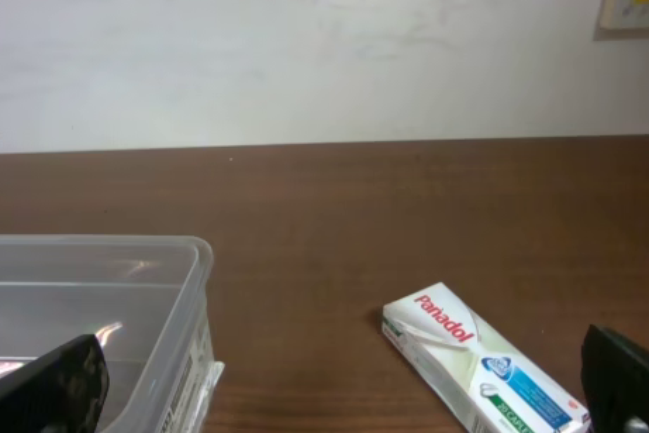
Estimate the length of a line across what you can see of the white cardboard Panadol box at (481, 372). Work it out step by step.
True span ≈ 5.2 cm
Edge pixels: (450, 409), (508, 342)
Span in the image = √((508 - 450)² + (409 - 342)²) = 89 px
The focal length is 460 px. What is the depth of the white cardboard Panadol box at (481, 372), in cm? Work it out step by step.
Depth = focal length · true span / span in the image = 460 · 5.2 / 89 = 26.9 cm
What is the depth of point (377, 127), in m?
0.620
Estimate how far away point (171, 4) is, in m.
0.543
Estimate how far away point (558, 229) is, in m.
0.430
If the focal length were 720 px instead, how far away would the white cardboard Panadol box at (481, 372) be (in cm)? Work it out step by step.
Depth = focal length · true span / span in the image = 720 · 5.2 / 89 = 42.1 cm
